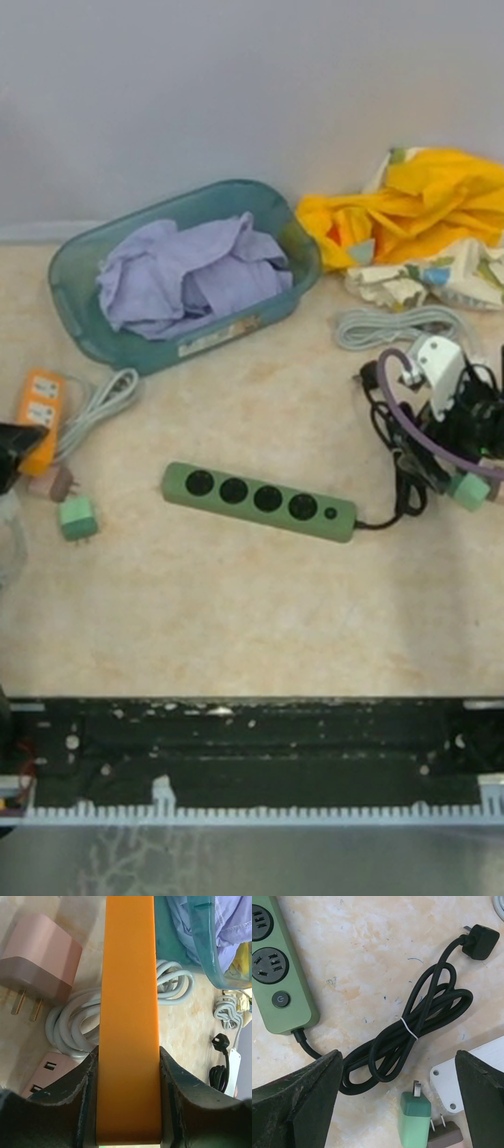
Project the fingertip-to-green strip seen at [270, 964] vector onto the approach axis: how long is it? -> approx. 4.1 inches
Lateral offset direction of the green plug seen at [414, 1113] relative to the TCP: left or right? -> right
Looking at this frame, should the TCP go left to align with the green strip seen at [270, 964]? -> yes
